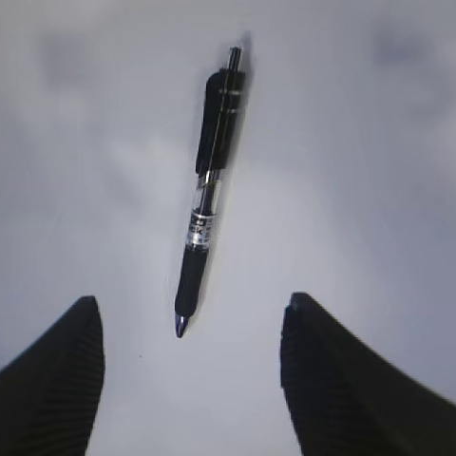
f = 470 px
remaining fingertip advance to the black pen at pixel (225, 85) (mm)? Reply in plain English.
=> In the gripper's forward direction, the gap from the tips to the black pen at pixel (225, 85) measures 102 millimeters.
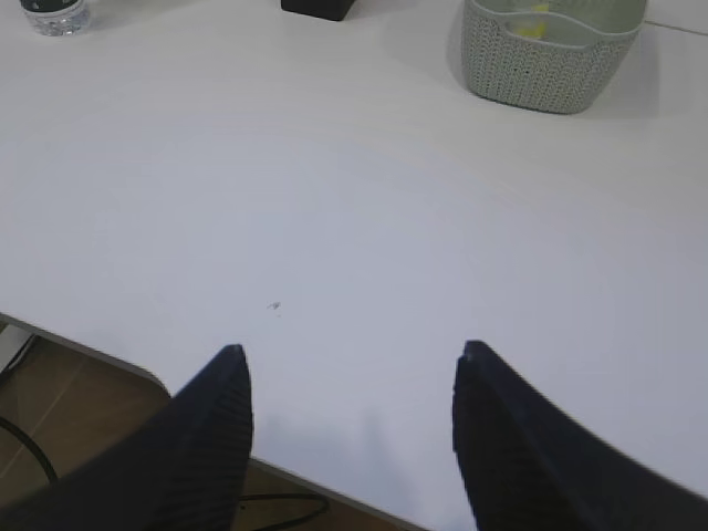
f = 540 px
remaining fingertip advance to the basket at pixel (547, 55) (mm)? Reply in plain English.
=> In the gripper's forward direction, the gap from the tips to the basket at pixel (547, 55) measures 384 millimeters.
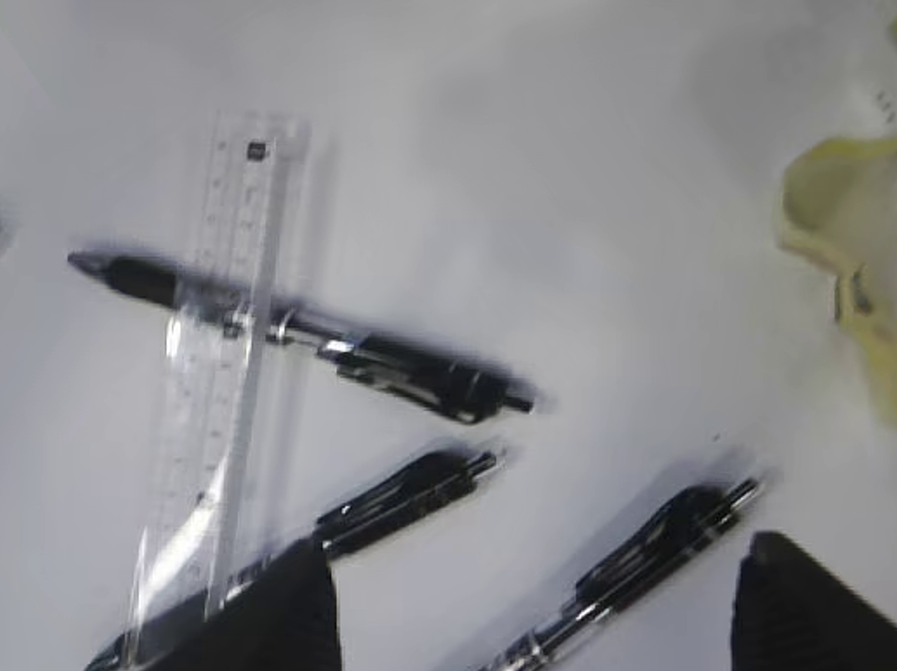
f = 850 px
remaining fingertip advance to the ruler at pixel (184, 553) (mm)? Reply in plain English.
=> In the gripper's forward direction, the gap from the tips to the ruler at pixel (184, 553) measures 125 millimeters.
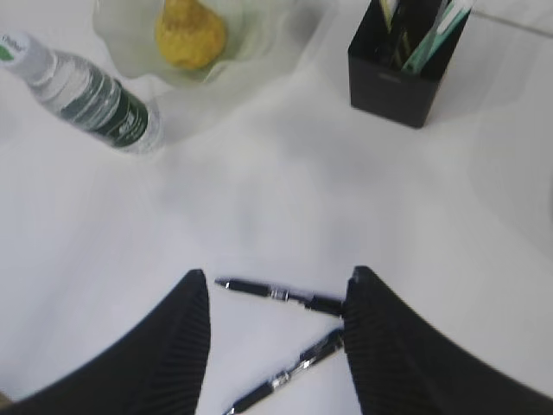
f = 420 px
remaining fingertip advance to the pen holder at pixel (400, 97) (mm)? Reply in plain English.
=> In the gripper's forward direction, the gap from the tips to the pen holder at pixel (400, 97) measures 262 millimeters.
